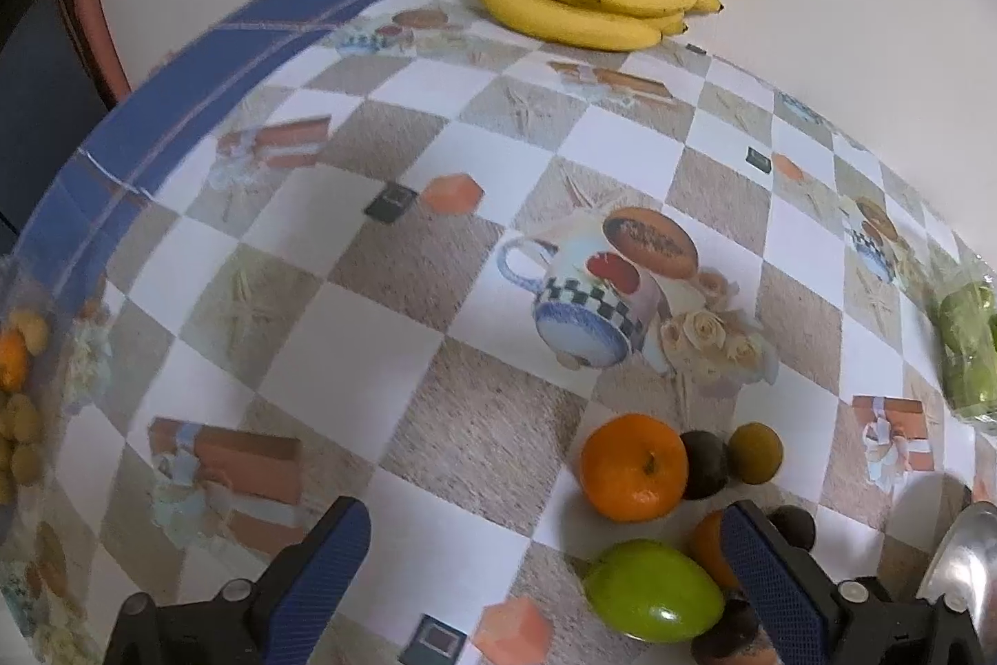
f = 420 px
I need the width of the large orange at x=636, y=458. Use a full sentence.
A grasp on the large orange at x=636, y=458 requires a jaw opening of about 0.038m.
